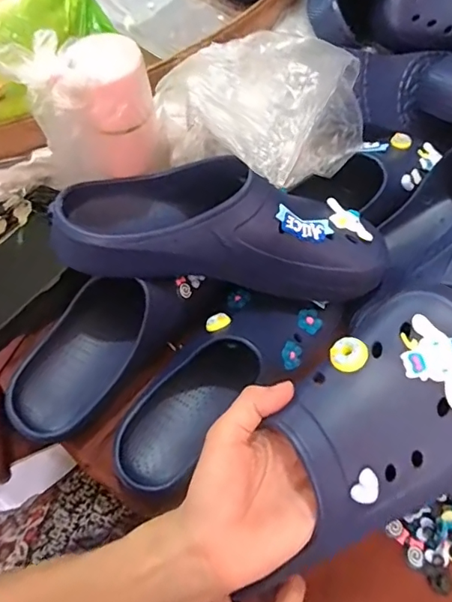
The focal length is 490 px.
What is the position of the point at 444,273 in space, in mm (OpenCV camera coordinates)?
(196, -28, 443)

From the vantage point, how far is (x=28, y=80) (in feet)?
1.190

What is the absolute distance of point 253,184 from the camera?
0.393m

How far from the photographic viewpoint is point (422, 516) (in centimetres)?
48.8

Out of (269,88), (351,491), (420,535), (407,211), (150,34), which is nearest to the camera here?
(351,491)

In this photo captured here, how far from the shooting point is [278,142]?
351 millimetres

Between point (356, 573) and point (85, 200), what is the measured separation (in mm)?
419

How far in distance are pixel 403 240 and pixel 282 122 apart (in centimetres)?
27.3

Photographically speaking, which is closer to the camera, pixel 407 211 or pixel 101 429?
pixel 101 429

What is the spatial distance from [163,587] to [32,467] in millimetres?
983

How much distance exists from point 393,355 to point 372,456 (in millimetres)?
62

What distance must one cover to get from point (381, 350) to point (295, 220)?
0.473 ft

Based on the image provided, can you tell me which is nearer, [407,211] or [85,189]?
[85,189]

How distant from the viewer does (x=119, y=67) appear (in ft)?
1.188

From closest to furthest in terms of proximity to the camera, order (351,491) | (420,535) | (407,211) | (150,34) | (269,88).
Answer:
1. (351,491)
2. (269,88)
3. (420,535)
4. (407,211)
5. (150,34)

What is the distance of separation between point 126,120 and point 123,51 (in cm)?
5.4

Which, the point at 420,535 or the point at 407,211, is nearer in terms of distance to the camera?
the point at 420,535

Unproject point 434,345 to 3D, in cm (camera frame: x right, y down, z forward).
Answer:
(12.9, 2.5, 31.1)

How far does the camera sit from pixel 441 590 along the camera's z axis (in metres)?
0.476

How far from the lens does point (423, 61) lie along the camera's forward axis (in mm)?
608

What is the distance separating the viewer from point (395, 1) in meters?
0.589

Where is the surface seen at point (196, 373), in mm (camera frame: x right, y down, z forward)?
(-30, 70, 518)

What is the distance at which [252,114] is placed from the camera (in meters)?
0.360
